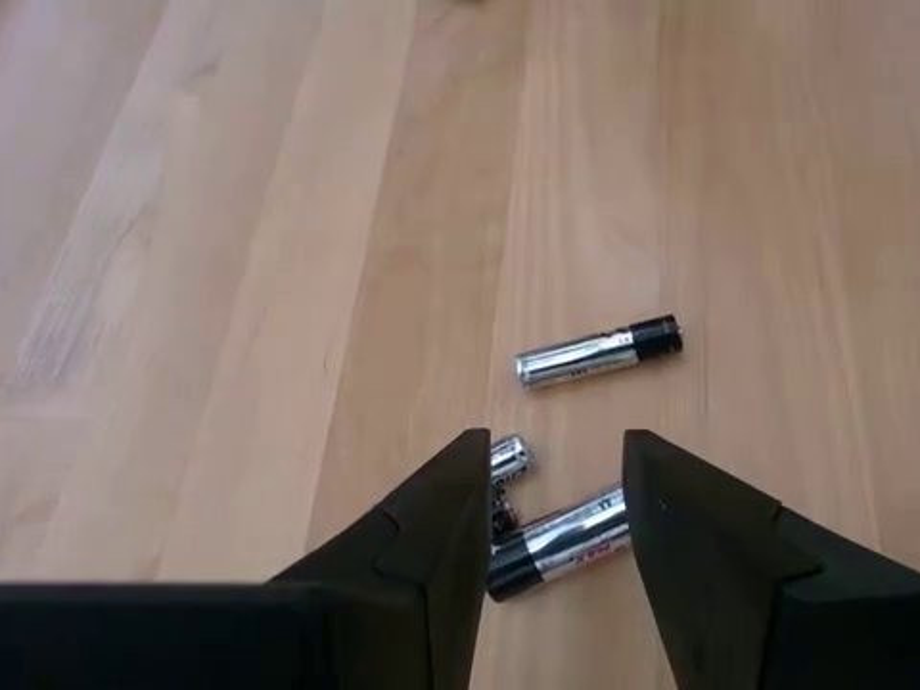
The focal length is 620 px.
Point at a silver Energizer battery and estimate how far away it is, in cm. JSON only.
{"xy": [572, 537], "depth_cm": 14.1}
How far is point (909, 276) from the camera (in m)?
0.153
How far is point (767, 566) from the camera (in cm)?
6.2
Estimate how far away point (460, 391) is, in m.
0.173
